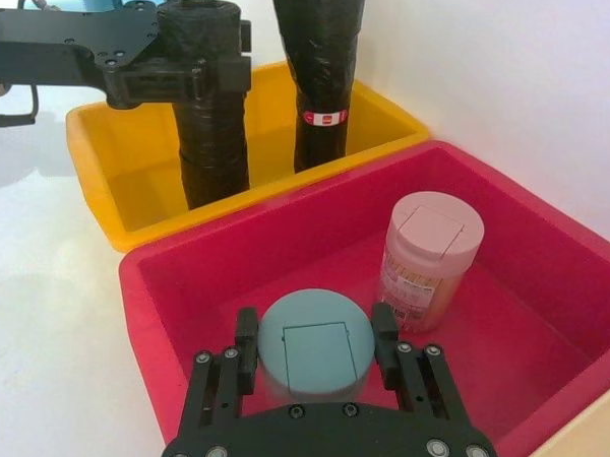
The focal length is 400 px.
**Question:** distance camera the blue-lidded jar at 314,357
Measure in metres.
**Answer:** 0.146 metres

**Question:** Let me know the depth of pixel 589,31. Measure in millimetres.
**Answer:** 208 millimetres

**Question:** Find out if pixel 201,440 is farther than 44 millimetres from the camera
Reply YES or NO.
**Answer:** YES

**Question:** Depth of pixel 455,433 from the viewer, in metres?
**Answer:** 0.097 metres

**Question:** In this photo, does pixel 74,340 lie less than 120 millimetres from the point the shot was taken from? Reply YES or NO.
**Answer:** NO

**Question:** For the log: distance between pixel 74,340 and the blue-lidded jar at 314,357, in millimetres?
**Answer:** 193 millimetres

